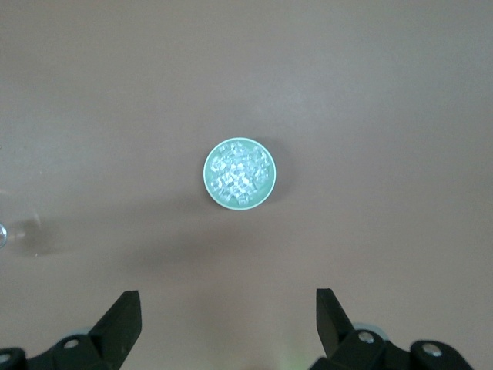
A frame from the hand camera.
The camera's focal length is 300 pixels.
Q: Before approaching the pale green bowl at 263,193, how far must I move horizontally and vertically to be lined up? (Unit: millimetres) Return JSON. Count right and up as positive.
A: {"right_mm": 42, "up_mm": 1}
Q: How far should I advance the hand so its fingertips are level with the pale green bowl at 263,193? (Unit: millimetres) Return JSON.
A: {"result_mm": 396}
